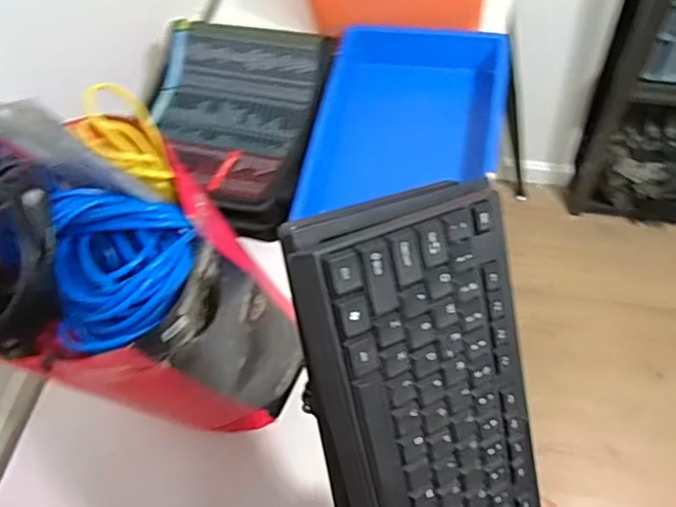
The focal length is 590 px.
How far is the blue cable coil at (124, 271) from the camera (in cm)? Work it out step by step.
Edges: (90, 187), (90, 356)
True span ≈ 14.8 cm
Apparent span = 356 - 187 = 169 px
Distance = focal length × true span / apparent span = 590 × 14.8 / 169 = 51.7 cm
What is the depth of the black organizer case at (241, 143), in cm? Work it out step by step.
Edges: (298, 32), (239, 235)
True span ≈ 35.7 cm
Apparent span = √((298 - 239)² + (235 - 32)²) = 211 px
Distance = focal length × true span / apparent span = 590 × 35.7 / 211 = 99.8 cm
